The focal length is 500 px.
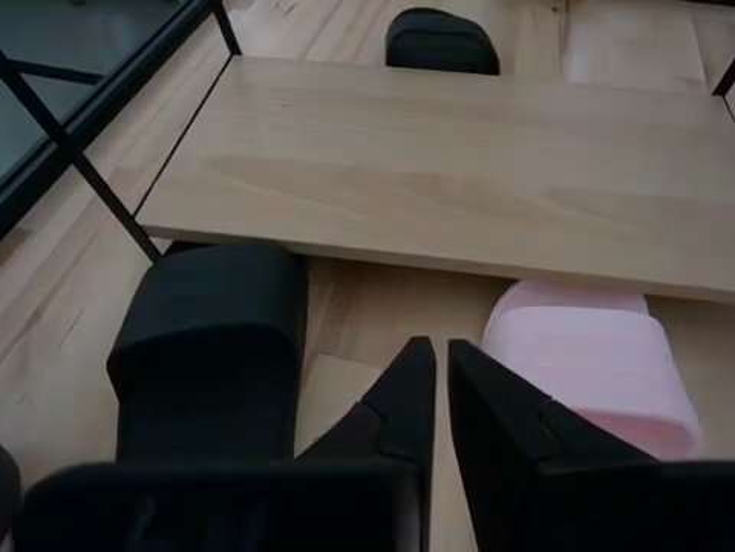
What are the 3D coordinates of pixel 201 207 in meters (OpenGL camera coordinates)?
(-0.106, 0.044, -0.325)

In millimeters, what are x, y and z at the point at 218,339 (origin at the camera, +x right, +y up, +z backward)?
(-75, -32, -253)

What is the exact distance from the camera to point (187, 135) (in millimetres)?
370

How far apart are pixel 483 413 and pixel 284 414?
0.199m

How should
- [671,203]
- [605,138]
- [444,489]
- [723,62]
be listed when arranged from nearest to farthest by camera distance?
[444,489] → [671,203] → [605,138] → [723,62]

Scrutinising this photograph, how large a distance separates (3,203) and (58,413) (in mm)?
179

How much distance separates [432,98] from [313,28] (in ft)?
0.814

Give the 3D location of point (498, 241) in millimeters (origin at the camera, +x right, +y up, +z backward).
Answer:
(80, 21, -301)

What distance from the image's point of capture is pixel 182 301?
263 millimetres

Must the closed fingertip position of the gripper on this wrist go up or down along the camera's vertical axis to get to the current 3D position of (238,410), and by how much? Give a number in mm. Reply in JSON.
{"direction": "down", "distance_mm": 47}

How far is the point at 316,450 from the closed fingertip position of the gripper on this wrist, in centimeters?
5.2

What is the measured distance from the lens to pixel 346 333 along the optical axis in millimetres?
325

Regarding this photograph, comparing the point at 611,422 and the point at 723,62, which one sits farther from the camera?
the point at 723,62

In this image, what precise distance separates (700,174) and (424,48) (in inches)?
9.46

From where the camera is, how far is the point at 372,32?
556 millimetres

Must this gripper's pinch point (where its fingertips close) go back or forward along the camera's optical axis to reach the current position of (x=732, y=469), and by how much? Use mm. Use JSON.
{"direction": "back", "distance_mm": 75}

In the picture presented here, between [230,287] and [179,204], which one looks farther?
[179,204]

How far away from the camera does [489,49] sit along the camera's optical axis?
42.8 centimetres

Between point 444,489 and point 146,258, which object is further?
point 146,258

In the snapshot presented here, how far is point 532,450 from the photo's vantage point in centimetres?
6.0

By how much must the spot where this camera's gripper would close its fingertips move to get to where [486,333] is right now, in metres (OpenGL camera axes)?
(0.055, -0.014, -0.187)

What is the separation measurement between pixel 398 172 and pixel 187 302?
16.3 centimetres

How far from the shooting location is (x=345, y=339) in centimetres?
32.3

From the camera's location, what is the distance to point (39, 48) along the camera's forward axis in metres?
2.289

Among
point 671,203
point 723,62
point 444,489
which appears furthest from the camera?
point 723,62

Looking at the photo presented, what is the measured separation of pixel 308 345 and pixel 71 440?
0.144m

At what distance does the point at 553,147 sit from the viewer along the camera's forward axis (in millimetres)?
352
